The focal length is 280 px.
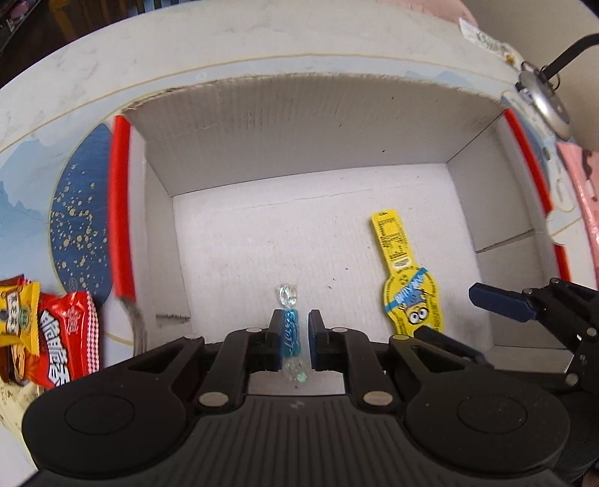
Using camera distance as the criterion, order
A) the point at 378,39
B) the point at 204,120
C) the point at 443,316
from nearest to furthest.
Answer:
the point at 204,120 < the point at 443,316 < the point at 378,39

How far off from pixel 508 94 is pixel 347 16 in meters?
0.31

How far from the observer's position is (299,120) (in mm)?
160

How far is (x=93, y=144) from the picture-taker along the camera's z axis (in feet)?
0.69

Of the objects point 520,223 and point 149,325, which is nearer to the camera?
point 149,325

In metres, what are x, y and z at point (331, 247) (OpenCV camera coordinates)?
(0.027, -0.002, 0.220)

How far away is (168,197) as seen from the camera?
0.649 feet

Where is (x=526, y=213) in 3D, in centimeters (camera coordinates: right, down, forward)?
(18.5, -2.9, 16.9)

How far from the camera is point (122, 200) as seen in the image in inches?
4.10

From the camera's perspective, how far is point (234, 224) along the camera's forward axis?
0.21m

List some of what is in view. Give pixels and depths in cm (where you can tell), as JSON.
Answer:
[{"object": "packet", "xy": [408, 289], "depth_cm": 21.0}, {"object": "white cardboard box", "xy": [300, 124], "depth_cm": 16.5}, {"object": "blue speckled mat", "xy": [81, 221], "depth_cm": 19.4}, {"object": "cable", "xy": [569, 52]}, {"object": "blue twist-wrapped candy", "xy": [291, 332]}]

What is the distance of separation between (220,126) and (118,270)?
9.8 centimetres

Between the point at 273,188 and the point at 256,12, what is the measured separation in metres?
0.28

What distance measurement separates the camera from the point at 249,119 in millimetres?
148

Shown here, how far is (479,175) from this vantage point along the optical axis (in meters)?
0.21

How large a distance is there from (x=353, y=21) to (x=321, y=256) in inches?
14.03

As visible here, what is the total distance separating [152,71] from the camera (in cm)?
23.7

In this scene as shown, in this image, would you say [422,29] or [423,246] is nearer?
[423,246]
